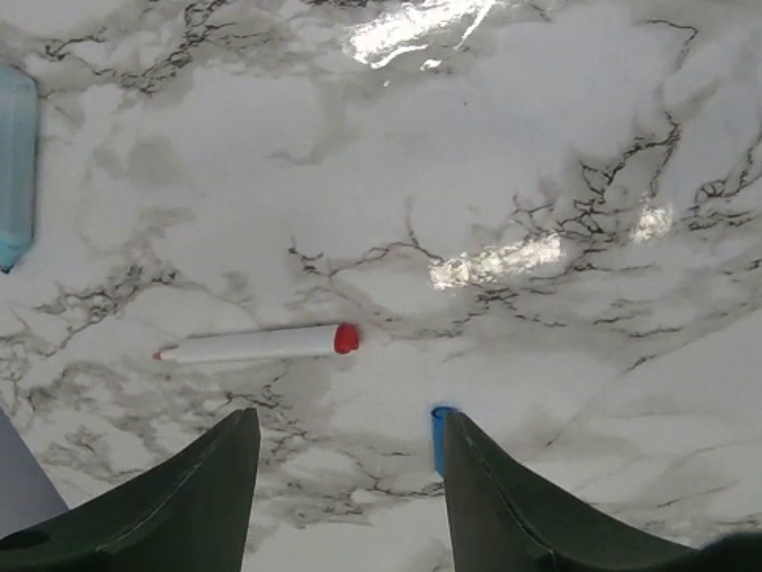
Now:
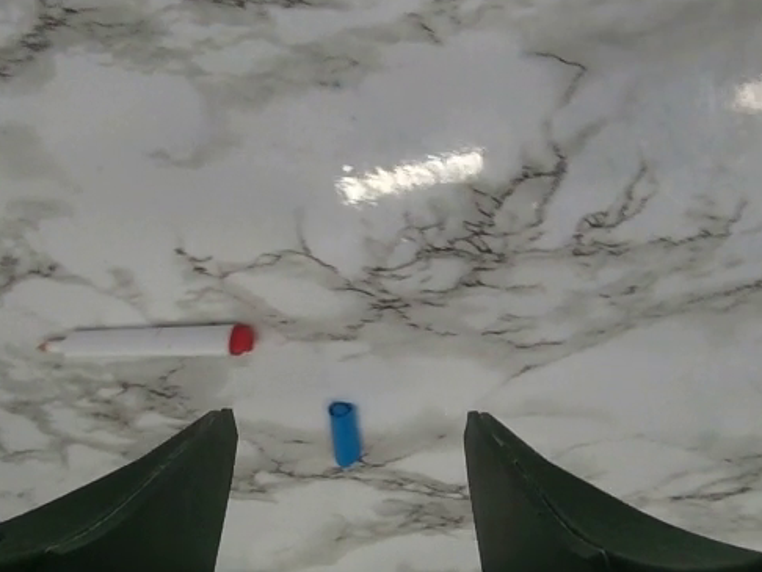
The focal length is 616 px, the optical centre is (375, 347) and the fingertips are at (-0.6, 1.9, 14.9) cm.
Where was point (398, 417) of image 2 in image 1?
[503, 421]
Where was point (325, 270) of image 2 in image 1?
[432, 261]
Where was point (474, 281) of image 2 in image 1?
[584, 264]
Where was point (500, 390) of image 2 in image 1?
[613, 387]
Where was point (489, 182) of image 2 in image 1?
[600, 157]
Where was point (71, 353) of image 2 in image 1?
[182, 359]
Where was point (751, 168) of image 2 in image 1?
out of view
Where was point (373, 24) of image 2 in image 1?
[485, 9]
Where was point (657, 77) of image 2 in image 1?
out of view
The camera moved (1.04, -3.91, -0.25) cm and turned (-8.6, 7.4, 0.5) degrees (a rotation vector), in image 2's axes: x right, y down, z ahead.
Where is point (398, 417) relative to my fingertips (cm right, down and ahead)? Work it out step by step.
In image 1: (503, 421)
Lens distortion: small
Corrected for the turn = (503, 421) rotated by (8.6, -7.4, -0.5) degrees = (421, 327)
Parallax in y = 327 - 417 = -90 px
Pixels from centre = 327 - 347 = -20 px
Depth = (focal length * move down - pixels from centre * move ahead) / parallax = (616 * (-3.91) - (-20) * (-0.25)) / (-90) = (-2408.56 - 5) / (-90) = -2413.56 / (-90) = 26.8 cm
Right of the camera = (x - centre x) * depth / focal length = (398 - 375) * 26.8 / 616 = 1.0 cm
Down from the camera = (y - centre y) * depth / focal length = (417 - 347) * 26.8 / 616 = 3.0 cm
Offset = (right, down, depth) - fingertips = (1.0, 3.0, 26.8) - (-0.6, 1.9, 14.9) = (1.6, 1.1, 11.9) cm
Is that point where the fingertips would close? no
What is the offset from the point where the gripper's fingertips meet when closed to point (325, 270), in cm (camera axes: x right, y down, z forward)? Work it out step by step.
In image 1: (432, 261)
Lens distortion: small
Corrected for the turn = (432, 261) rotated by (8.6, -7.4, -0.5) degrees = (351, 164)
Parallax in y = 164 - 270 = -106 px
Pixels from centre = 164 - 347 = -183 px
Depth = (focal length * move down - pixels from centre * move ahead) / parallax = (616 * (-3.91) - (-183) * (-0.25)) / (-106) = (-2408.56 - 45.75) / (-106) = -2454.31 / (-106) = 23.2 cm
Right of the camera = (x - centre x) * depth / focal length = (325 - 375) * 23.2 / 616 = -1.9 cm
Down from the camera = (y - centre y) * depth / focal length = (270 - 347) * 23.2 / 616 = -2.9 cm
Offset = (right, down, depth) - fingertips = (-1.9, -2.9, 23.2) - (-0.6, 1.9, 14.9) = (-1.3, -4.8, 8.3) cm
Is that point where the fingertips would close? no
